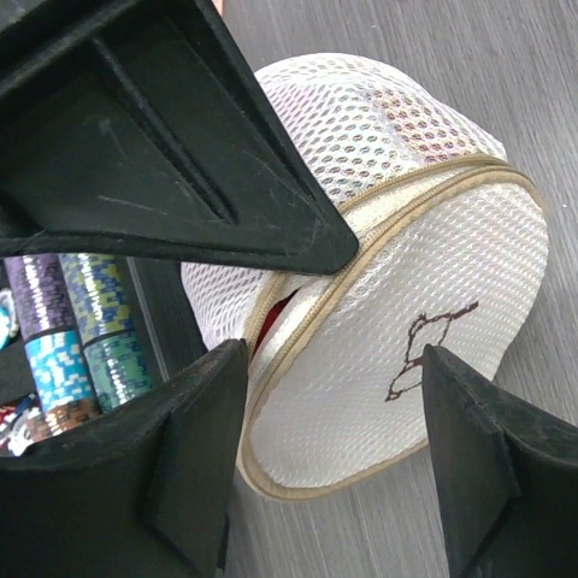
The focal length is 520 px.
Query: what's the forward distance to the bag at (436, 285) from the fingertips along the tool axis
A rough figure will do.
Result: 3 cm
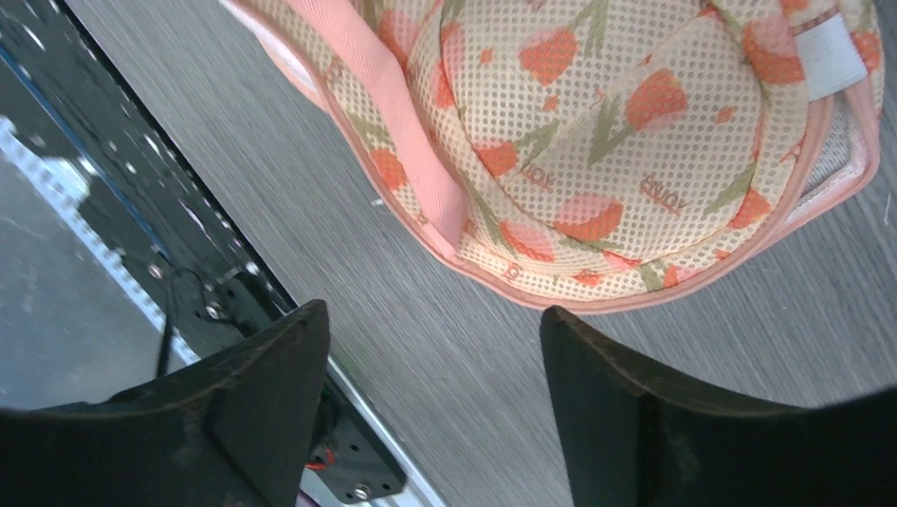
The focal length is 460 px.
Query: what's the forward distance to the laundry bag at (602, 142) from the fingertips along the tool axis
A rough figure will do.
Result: 6 cm
